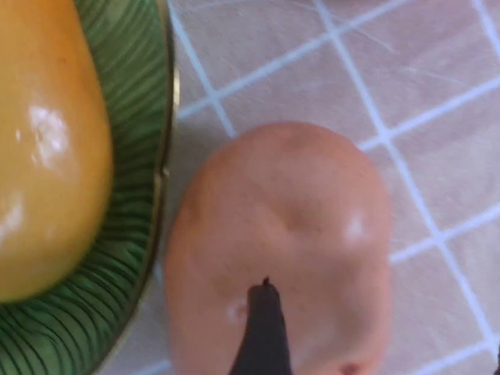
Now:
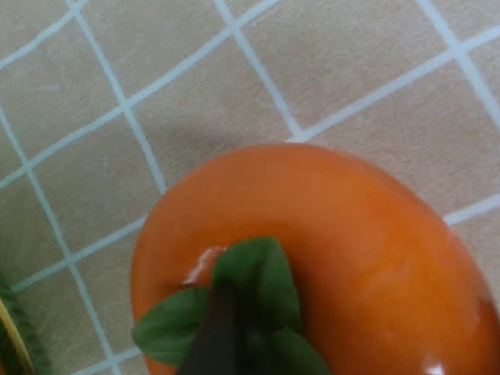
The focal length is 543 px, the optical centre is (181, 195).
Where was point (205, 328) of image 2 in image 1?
on the gripper
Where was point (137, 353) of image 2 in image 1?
out of view
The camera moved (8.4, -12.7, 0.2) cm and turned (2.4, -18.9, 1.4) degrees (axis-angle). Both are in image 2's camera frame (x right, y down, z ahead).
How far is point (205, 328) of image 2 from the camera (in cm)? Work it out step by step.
Match in image 1: it moves with the camera, so can't triangulate
Depth by eye ~ 9.6 cm
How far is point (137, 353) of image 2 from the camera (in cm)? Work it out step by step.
Match in image 1: out of view, so can't triangulate
Depth by eye ~ 19.0 cm
